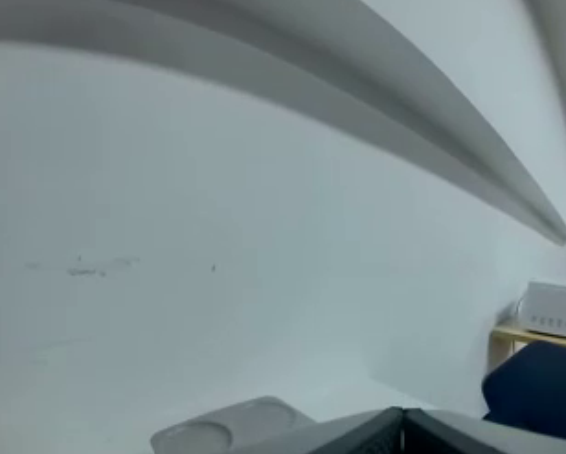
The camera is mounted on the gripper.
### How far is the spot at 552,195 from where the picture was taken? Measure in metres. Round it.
1.23

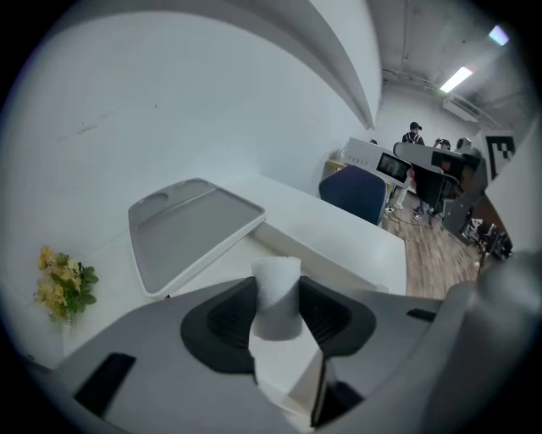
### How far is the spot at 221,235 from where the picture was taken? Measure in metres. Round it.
0.17

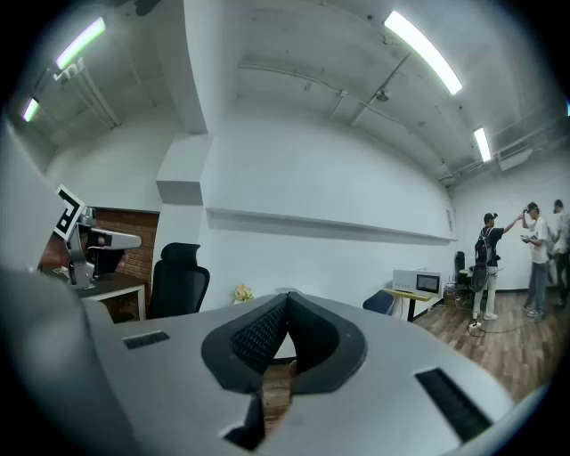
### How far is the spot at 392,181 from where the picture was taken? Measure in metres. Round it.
1.60

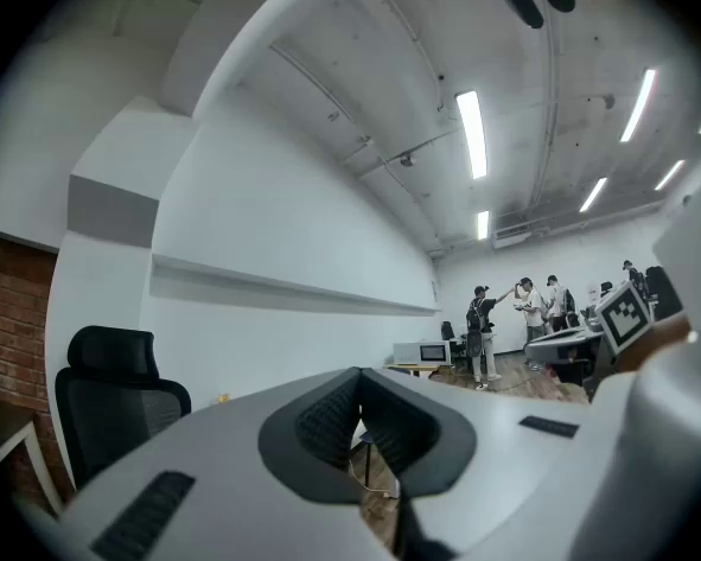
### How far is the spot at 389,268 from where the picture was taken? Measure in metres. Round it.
2.27

